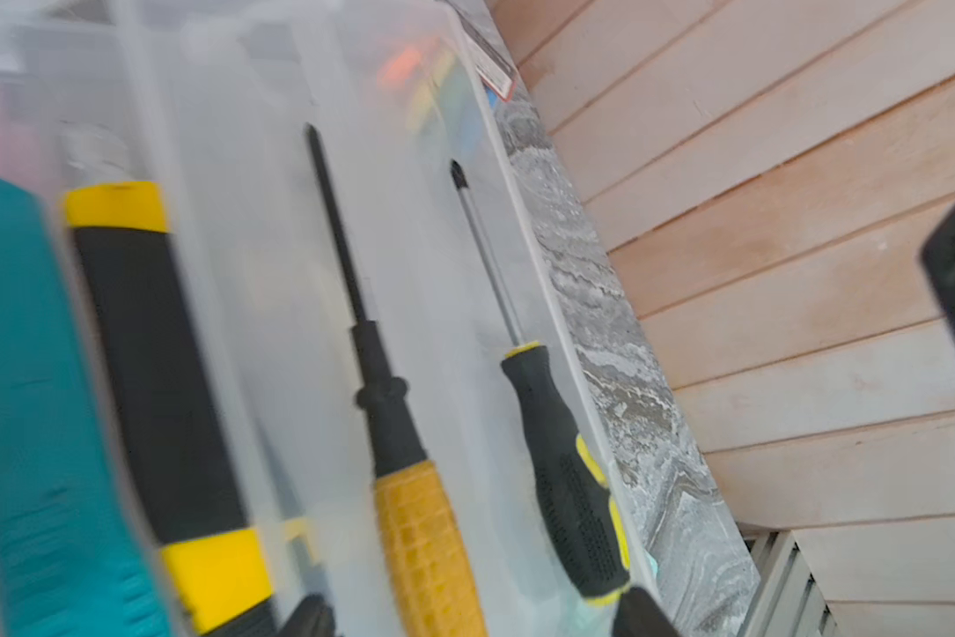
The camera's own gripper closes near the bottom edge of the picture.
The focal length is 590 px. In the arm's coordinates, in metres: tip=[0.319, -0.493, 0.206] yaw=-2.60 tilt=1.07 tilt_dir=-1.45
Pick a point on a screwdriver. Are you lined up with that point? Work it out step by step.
Screwdriver: pixel (428, 565)
Spot straight below the gripper: (255, 622)
Error right in the picture ≈ 0.031 m
Error up in the picture ≈ 0.012 m
Picture right, in the arm's axes = (cos(yaw), sin(yaw)) = (cos(-2.60), sin(-2.60)) = (-0.857, -0.516)
Picture up, in the arm's axes = (-sin(yaw), cos(yaw)) = (0.516, -0.857)
Move = error right × picture right + error up × picture up = 0.031 × (-0.857, -0.516) + 0.012 × (0.516, -0.857) = (-0.020, -0.026) m
Goal = tip + move = (0.319, -0.493) + (-0.020, -0.026) = (0.299, -0.519) m
Length of the move = √((-0.020)² + (-0.026)²) = 0.033 m
Lined up (within 0.02 m)? 0.033 ≥ 0.02, so no
